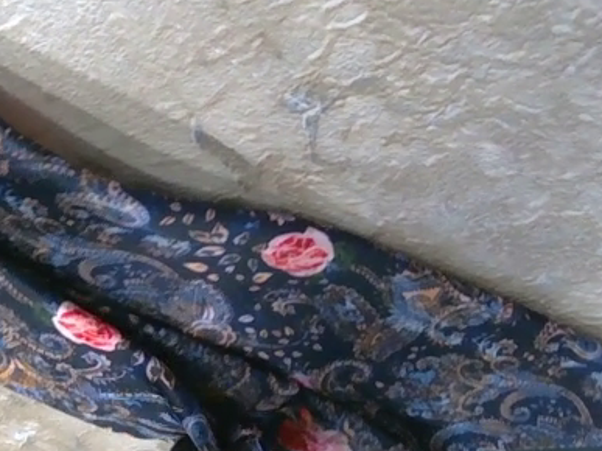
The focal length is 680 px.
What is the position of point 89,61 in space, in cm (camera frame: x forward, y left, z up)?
(9.5, 3.0, 2.3)

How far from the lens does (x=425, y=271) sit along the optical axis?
11.6cm

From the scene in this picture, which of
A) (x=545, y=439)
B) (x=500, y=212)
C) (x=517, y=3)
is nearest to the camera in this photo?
(x=517, y=3)

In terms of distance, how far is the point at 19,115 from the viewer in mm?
100

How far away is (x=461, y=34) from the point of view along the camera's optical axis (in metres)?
0.093

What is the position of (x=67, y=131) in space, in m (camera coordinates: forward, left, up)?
(0.102, 0.036, 0.014)

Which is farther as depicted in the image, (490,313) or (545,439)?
(545,439)

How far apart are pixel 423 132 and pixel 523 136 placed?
0.014m

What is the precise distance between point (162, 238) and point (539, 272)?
0.211 feet

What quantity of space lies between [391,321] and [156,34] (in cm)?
6.2

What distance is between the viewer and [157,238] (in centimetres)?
10.5

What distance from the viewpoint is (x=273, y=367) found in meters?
0.129

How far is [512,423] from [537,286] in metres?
0.032

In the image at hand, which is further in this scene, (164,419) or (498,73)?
(164,419)

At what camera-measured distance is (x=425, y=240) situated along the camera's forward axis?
4.55 inches

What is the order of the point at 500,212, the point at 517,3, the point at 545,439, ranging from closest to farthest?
the point at 517,3 → the point at 500,212 → the point at 545,439

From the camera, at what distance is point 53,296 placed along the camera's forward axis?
0.114m

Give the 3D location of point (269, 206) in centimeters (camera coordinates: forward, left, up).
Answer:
(11.1, 0.5, 0.3)

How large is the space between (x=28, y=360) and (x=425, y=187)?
0.080 m

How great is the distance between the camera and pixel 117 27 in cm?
9.1

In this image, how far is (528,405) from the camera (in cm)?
13.3

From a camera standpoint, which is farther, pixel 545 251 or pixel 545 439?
pixel 545 439

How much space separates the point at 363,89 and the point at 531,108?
24 millimetres
